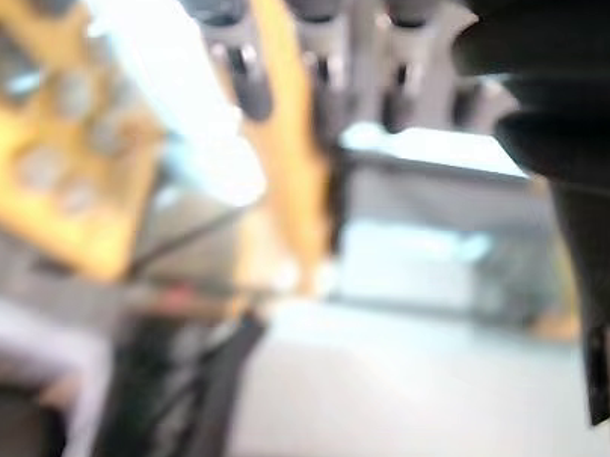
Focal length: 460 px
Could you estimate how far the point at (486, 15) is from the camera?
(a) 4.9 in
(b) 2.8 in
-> b
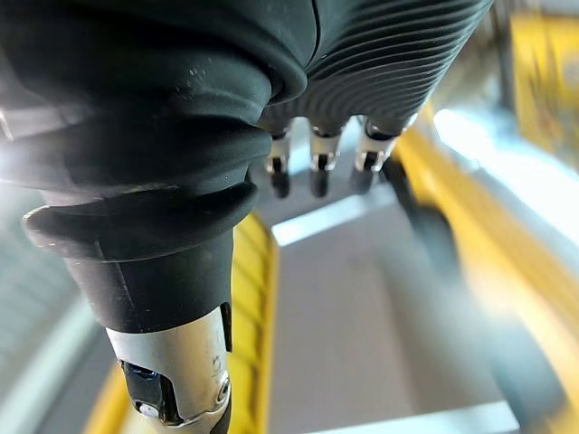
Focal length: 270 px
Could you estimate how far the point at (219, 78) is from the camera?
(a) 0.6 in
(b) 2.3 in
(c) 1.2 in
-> b
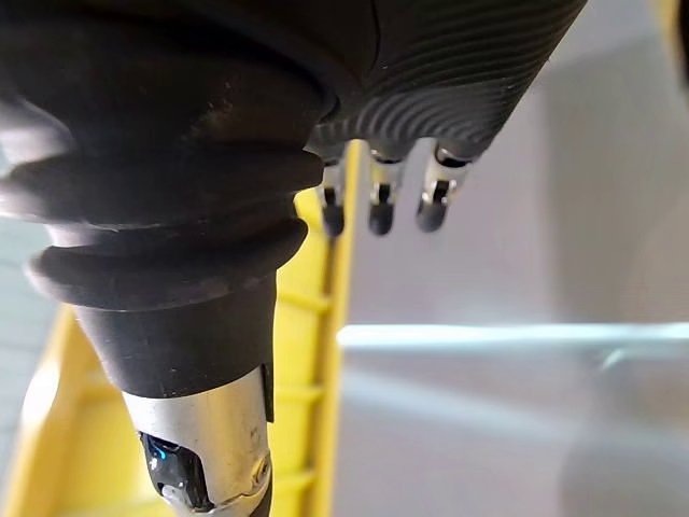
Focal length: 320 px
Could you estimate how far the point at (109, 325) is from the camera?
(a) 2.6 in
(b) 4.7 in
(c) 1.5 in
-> a
